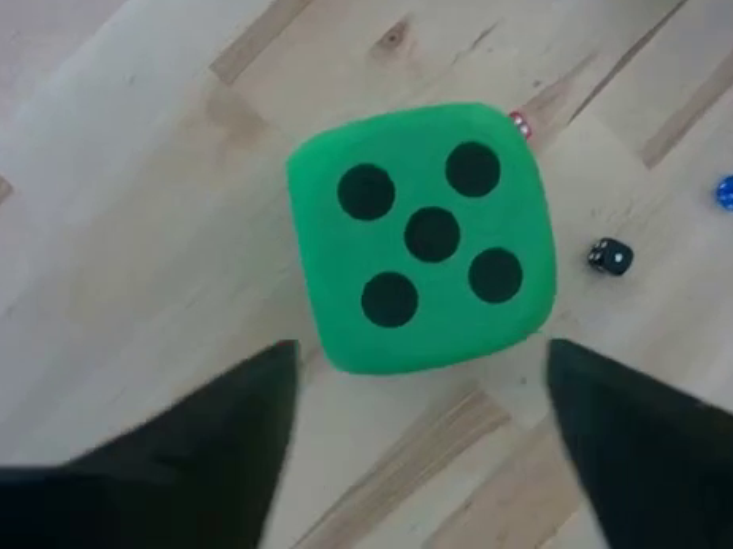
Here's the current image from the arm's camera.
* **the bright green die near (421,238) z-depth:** 15.3 cm
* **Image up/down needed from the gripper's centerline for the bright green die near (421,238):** Up
